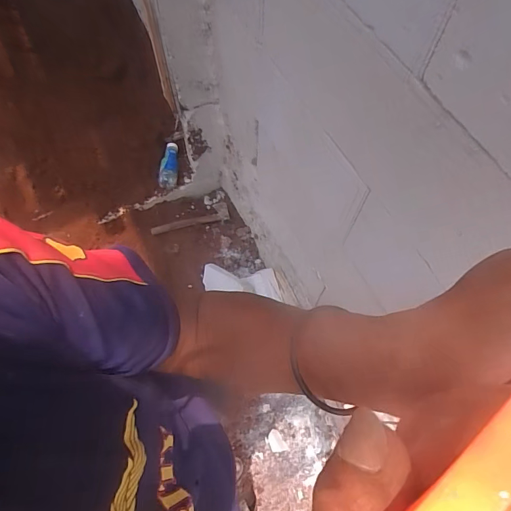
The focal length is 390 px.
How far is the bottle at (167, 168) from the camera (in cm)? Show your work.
Endpoints: (169, 142), (167, 189)
Physical span ≈ 16.6 cm
Span in the image = √((169 − 167)² + (189 − 142)²) = 47 px
Depth = focal length × physical span ÷ span in the image = 390 × 16.6 ÷ 47 = 137.7 cm
